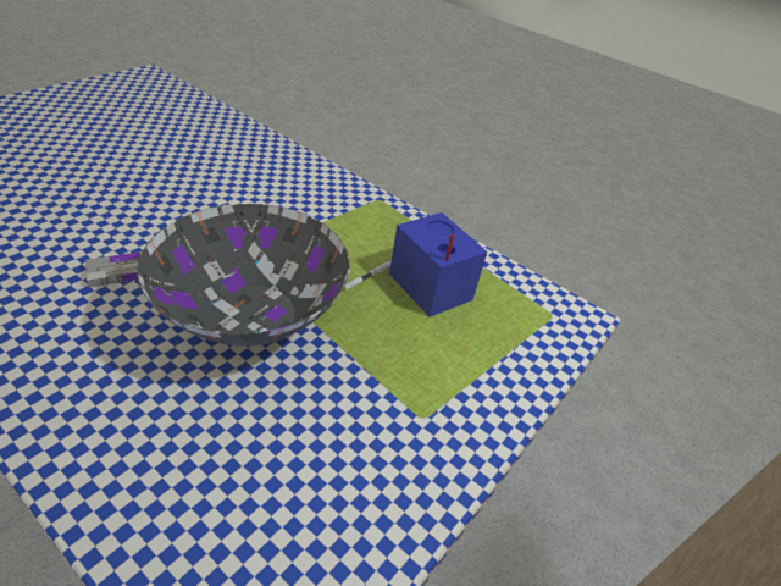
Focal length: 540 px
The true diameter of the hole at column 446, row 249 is 2.1cm.
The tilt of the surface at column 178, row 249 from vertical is 33 deg.
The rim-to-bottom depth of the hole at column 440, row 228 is 0.4cm.
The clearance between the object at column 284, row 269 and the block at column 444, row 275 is 8.2cm.
